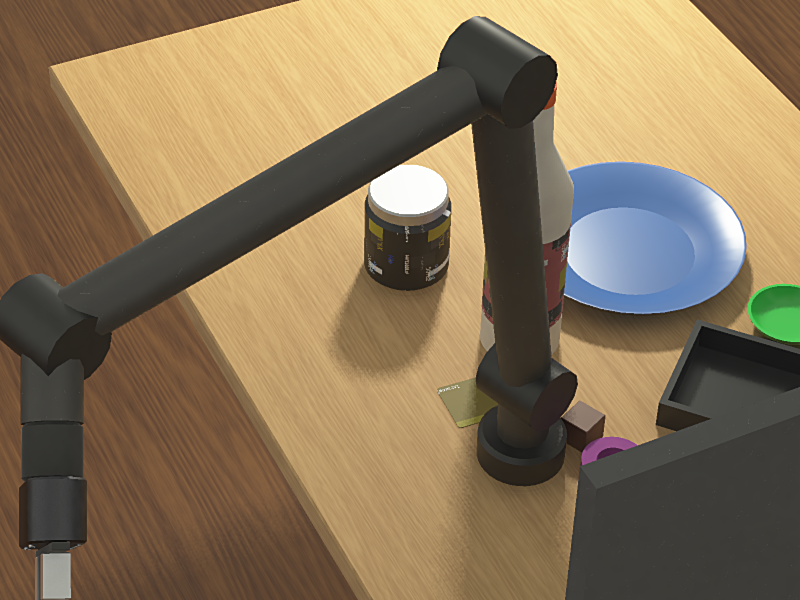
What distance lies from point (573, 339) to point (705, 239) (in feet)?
0.641

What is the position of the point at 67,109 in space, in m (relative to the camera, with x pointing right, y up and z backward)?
(-0.359, 0.206, -2.305)

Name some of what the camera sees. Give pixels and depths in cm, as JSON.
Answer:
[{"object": "jar", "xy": [407, 228], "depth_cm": 201.7}]

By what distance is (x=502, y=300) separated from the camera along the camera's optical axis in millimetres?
1740

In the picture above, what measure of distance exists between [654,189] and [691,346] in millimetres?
245

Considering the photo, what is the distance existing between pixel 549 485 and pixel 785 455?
22.70 inches

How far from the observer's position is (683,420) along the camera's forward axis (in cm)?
193.2

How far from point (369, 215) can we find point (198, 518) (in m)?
0.983

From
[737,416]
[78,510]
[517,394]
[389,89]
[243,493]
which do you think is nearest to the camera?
[737,416]

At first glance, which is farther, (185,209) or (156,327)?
(156,327)

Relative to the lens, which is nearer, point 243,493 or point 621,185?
point 621,185

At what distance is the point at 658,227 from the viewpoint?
214.4cm

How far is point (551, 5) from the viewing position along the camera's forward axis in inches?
95.59

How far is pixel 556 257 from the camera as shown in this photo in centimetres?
192.3

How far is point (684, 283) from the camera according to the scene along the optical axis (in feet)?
6.828

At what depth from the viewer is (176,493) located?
9.643 feet

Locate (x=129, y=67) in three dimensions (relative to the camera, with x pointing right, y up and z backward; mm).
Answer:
(-295, 254, -2329)

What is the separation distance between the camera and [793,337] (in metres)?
2.031
